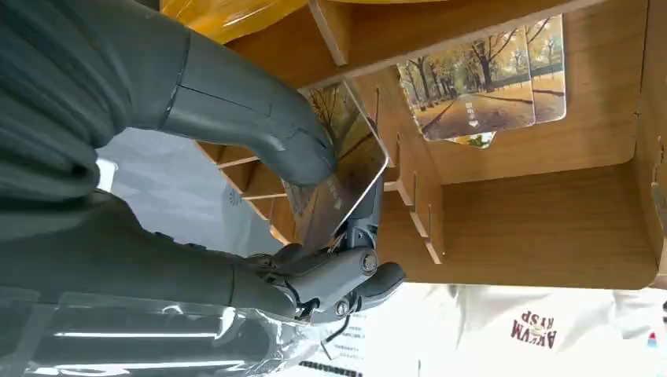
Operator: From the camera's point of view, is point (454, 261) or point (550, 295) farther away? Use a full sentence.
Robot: Given point (550, 295) and point (454, 261), the farther one from the lens is point (550, 295).
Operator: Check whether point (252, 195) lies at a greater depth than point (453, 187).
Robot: No.
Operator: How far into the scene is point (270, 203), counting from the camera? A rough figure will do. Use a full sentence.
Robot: The distance from the camera to point (270, 203) is 24 centimetres.
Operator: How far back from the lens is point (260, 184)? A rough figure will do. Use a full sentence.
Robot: Point (260, 184) appears at a camera distance of 22 centimetres.
